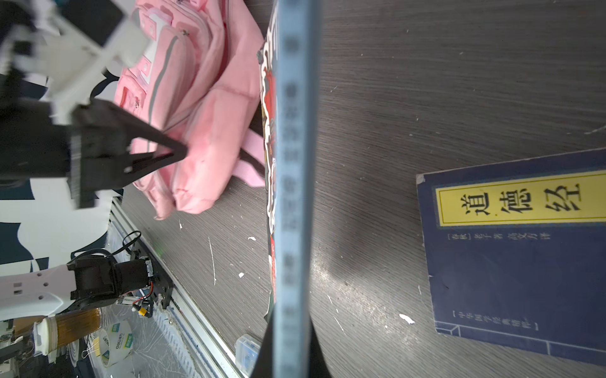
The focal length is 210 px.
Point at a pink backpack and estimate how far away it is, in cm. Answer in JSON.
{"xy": [190, 88], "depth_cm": 26.9}
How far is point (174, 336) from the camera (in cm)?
44.5
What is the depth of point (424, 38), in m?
0.200
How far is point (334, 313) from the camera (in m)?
0.245
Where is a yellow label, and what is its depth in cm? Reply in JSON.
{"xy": [535, 198], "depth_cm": 15.4}
